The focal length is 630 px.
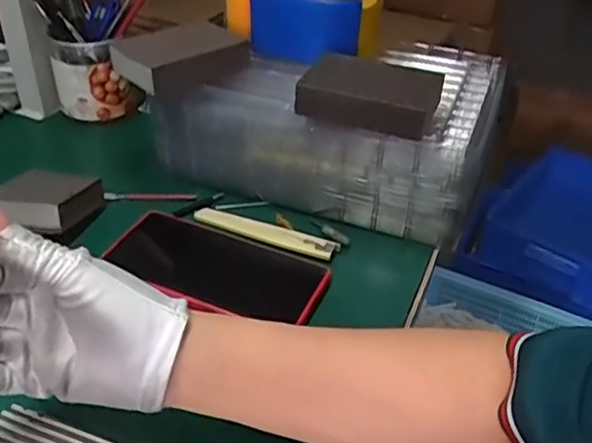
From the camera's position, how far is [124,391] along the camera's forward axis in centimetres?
32.3

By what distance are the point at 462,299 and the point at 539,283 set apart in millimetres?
447

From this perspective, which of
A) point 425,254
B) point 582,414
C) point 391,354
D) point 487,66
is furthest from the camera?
point 487,66

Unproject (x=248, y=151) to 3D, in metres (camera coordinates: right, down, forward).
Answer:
(-0.040, -0.058, 0.525)

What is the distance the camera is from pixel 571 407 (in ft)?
0.934

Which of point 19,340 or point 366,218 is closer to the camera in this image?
point 19,340

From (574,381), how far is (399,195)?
0.232m

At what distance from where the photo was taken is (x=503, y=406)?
13.18 inches

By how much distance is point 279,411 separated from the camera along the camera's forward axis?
0.338 m

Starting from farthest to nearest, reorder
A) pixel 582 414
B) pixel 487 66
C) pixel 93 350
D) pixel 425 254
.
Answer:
pixel 487 66 > pixel 425 254 > pixel 93 350 > pixel 582 414

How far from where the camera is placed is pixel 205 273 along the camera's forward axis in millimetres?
617

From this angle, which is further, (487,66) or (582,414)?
(487,66)

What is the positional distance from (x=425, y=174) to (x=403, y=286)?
9.0 cm

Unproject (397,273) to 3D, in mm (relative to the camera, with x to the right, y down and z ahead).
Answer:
(81, 42, 502)

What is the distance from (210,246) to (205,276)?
0.034 metres

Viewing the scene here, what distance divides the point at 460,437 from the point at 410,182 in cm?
21.0

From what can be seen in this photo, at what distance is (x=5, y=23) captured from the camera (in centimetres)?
58.9

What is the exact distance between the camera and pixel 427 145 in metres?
0.472

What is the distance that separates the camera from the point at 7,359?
0.324 meters

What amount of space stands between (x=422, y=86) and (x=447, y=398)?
0.232 meters

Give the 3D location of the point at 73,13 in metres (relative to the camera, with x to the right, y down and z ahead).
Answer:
(-0.215, -0.201, 0.605)

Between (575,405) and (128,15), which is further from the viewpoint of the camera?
(128,15)

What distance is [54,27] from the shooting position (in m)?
0.583
